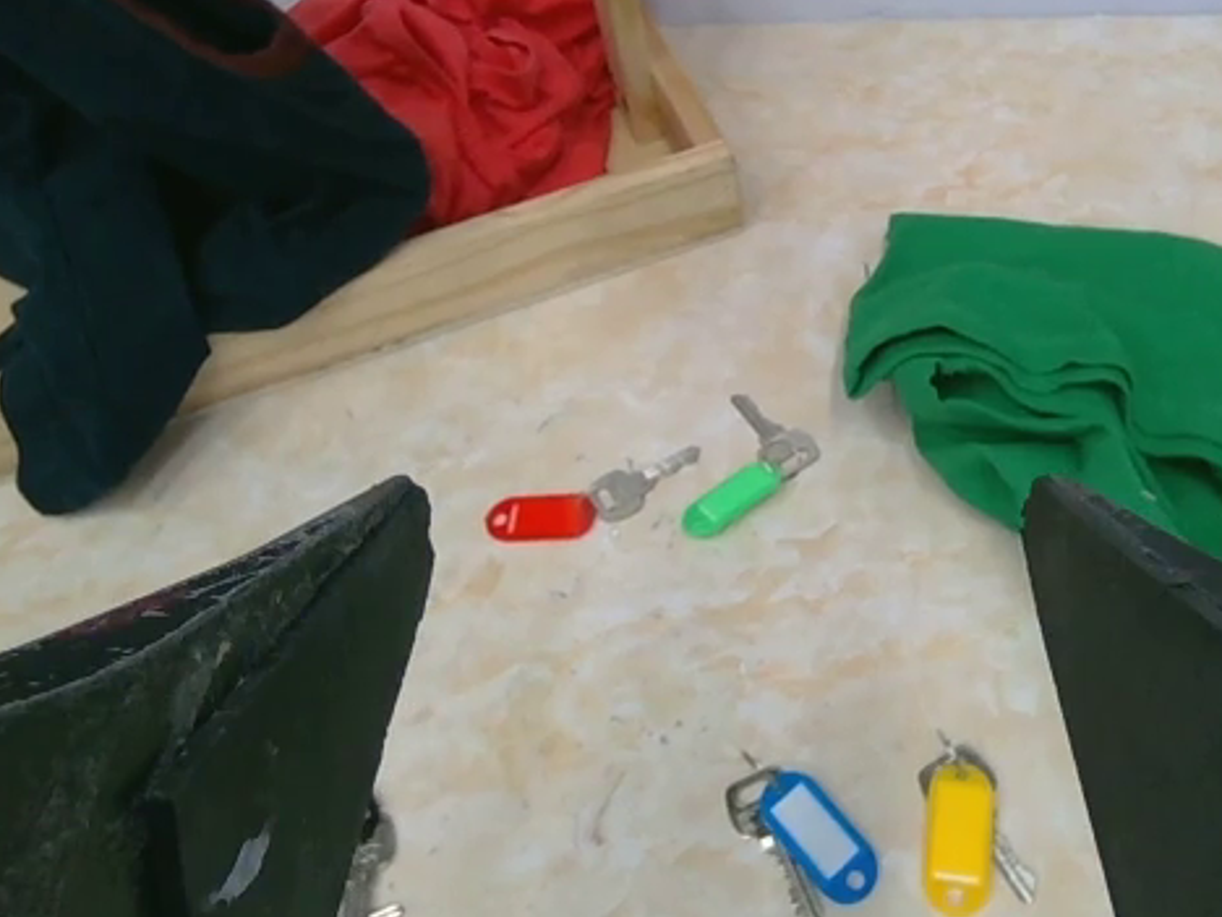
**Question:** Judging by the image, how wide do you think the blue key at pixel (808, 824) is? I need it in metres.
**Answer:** 0.022

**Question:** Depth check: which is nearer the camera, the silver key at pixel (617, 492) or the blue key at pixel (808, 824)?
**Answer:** blue key

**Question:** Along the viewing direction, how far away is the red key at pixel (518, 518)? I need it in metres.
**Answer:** 0.446

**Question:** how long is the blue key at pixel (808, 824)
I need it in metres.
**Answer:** 0.046

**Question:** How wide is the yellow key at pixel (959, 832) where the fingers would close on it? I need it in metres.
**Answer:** 0.023

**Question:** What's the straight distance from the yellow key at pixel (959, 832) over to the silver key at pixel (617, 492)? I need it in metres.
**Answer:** 0.197

